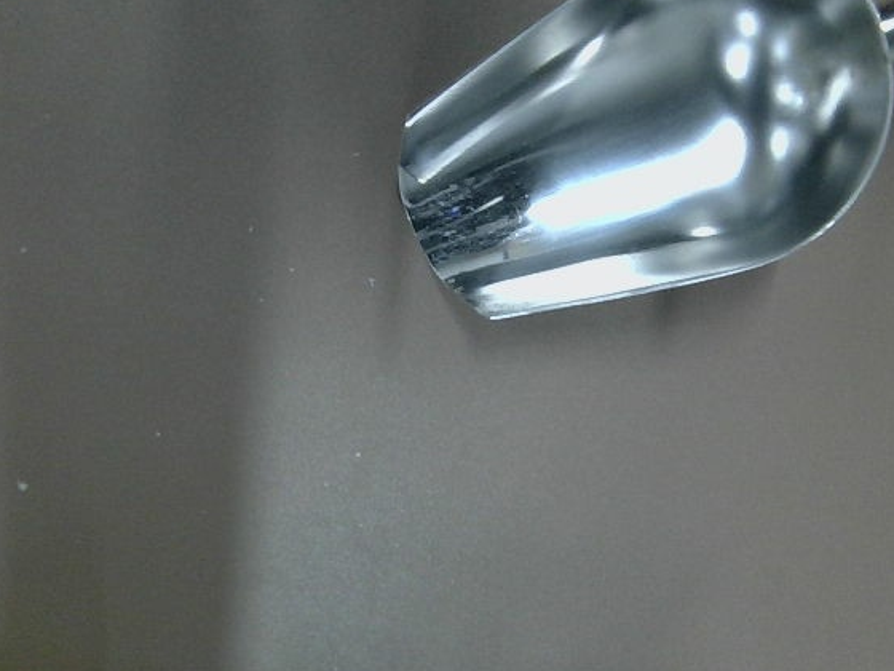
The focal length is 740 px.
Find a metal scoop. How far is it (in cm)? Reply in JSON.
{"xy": [685, 123], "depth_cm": 22.5}
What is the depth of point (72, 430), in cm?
25.8
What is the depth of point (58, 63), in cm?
23.5
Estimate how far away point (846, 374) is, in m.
0.274
